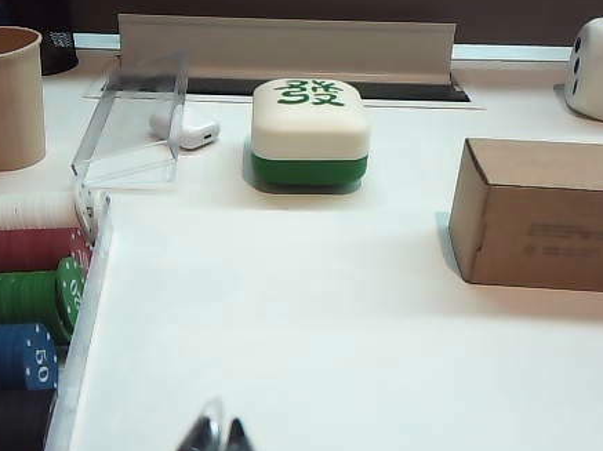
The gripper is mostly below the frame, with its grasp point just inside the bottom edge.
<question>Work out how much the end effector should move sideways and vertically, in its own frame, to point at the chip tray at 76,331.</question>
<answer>left 9.0 cm, down 12.7 cm</answer>
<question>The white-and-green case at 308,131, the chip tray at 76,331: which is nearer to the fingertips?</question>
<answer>the chip tray</answer>
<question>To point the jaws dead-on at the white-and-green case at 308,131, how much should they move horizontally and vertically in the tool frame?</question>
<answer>right 2.7 cm, down 9.5 cm</answer>
